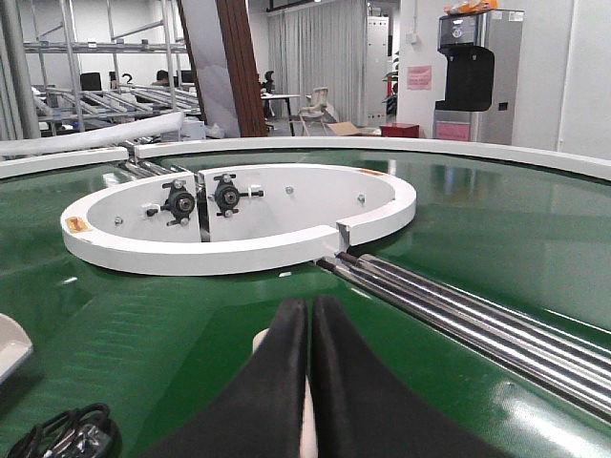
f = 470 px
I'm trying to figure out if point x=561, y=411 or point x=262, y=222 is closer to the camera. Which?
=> point x=561, y=411
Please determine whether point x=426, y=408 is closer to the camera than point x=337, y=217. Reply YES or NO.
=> YES.
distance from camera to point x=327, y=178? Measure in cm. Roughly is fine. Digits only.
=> 113
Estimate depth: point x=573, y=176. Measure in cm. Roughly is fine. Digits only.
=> 114
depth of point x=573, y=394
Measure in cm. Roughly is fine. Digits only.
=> 39
